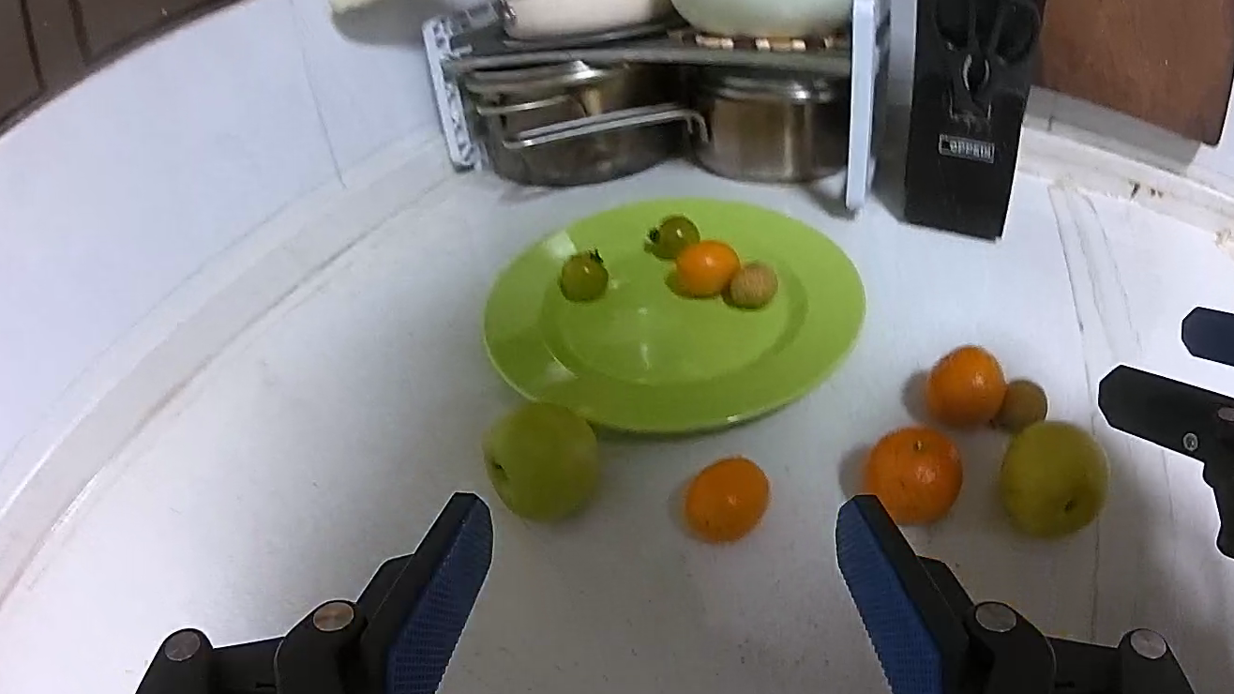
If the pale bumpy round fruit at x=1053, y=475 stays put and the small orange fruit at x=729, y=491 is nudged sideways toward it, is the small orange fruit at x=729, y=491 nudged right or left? Right
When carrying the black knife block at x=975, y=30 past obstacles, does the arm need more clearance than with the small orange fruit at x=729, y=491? Yes
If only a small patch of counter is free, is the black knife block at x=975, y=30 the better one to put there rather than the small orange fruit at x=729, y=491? No
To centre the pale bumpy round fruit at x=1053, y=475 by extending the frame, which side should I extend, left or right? Right
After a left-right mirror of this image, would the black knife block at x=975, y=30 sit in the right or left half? Left
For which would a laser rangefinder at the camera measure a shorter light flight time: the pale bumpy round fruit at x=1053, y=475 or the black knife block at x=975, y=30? The pale bumpy round fruit
